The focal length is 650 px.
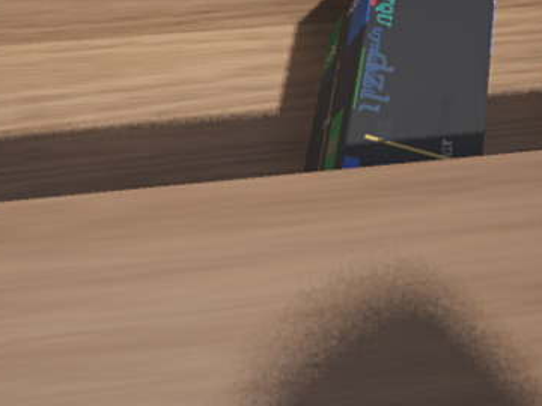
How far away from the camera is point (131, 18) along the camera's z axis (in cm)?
33.8

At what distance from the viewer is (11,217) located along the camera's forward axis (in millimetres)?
218

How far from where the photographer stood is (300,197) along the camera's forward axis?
244 mm

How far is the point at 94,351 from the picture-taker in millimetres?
214

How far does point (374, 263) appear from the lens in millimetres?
244

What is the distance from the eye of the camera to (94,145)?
0.336 meters
